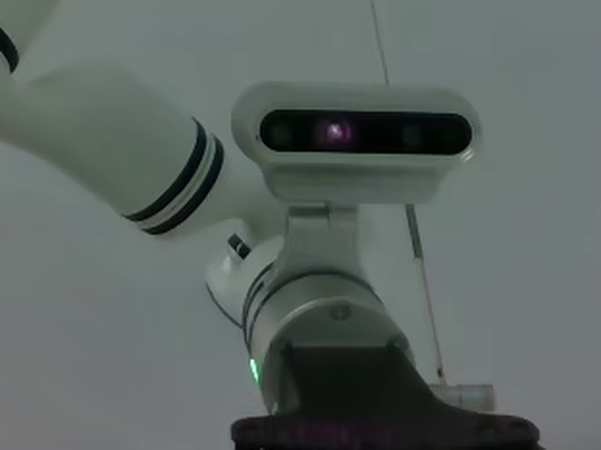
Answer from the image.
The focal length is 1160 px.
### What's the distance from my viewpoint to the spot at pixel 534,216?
roughly 0.747 meters

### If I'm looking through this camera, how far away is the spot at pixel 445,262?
roughly 0.748 meters

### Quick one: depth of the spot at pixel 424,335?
roughly 0.756 meters

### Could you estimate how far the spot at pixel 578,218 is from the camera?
roughly 0.749 meters

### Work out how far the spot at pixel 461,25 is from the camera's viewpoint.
roughly 0.723 meters

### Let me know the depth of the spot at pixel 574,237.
roughly 0.751 meters

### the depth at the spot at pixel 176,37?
roughly 0.711 meters

